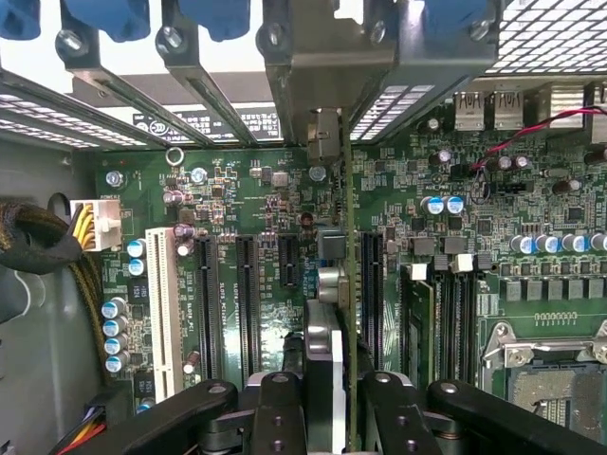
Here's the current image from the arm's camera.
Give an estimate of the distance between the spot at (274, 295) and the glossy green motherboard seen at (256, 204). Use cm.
Around 4.6 cm, point to point.
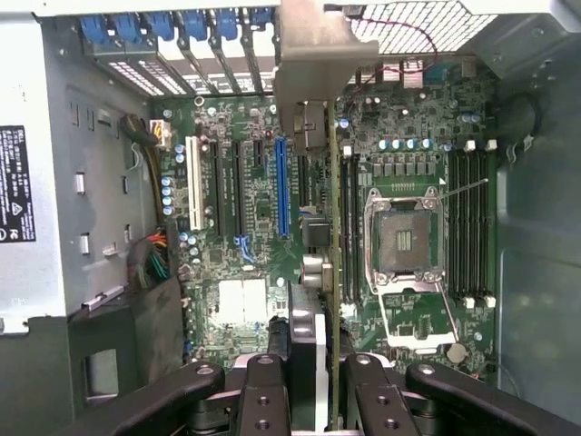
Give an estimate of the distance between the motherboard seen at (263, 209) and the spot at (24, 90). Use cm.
Around 20.0 cm, point to point.
